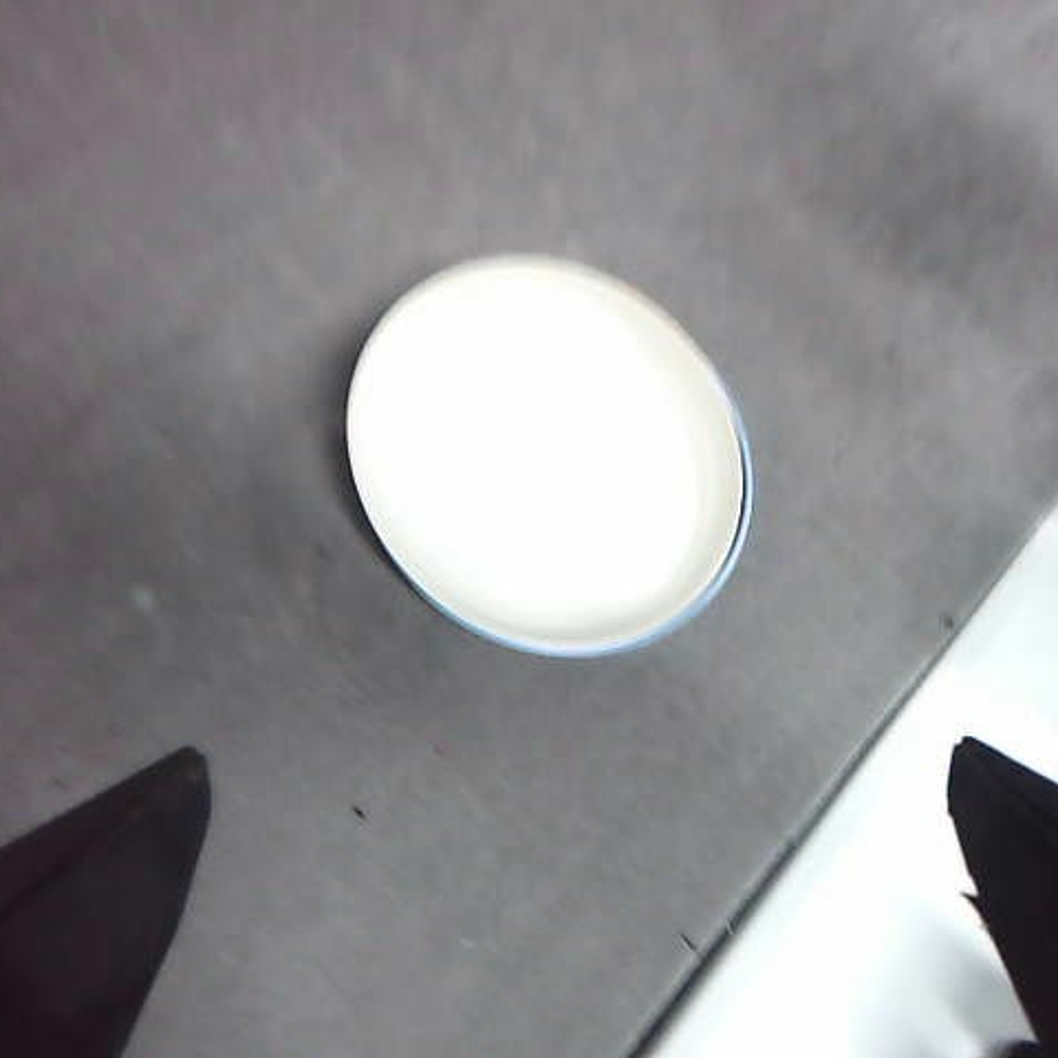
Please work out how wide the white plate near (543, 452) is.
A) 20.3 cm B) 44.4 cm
A
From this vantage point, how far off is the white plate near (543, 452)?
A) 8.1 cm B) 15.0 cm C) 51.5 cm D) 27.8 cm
C
